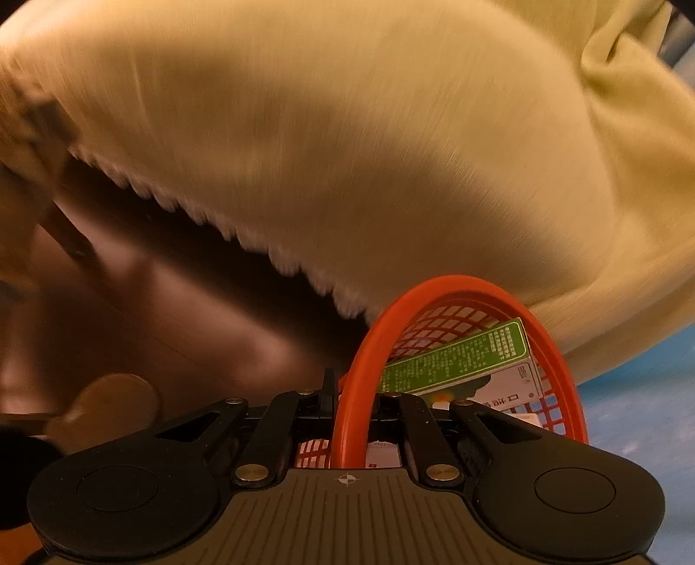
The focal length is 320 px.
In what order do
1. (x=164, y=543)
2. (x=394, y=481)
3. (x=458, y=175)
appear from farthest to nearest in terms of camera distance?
(x=458, y=175) → (x=394, y=481) → (x=164, y=543)

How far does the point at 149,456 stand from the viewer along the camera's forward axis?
5.5cm

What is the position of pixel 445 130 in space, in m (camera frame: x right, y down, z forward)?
(0.074, -0.128, 0.216)

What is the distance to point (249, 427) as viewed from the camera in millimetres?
83

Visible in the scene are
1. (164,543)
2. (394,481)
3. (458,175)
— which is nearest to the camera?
(164,543)

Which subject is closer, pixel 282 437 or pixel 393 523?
pixel 393 523

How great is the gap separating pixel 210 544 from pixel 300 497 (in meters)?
0.019

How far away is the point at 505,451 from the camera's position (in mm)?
60

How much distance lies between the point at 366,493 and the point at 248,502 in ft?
0.069

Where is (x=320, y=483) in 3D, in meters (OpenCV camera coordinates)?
(-0.005, 0.034, 0.055)

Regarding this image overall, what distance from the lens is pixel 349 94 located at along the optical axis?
0.217m

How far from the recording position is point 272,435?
0.072 m

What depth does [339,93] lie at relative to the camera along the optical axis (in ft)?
0.715

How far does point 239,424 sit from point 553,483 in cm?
7.5

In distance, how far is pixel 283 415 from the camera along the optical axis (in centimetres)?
8.3

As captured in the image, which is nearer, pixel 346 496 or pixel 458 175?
pixel 346 496

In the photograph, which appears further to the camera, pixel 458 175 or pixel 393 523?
pixel 458 175

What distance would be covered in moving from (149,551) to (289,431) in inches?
1.84

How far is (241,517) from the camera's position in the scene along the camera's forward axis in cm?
4.4

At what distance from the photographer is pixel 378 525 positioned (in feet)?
0.145

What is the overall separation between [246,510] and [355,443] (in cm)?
4.3

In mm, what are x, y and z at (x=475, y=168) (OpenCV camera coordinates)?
(96, -100, 219)

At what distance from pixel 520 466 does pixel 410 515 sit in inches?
1.03
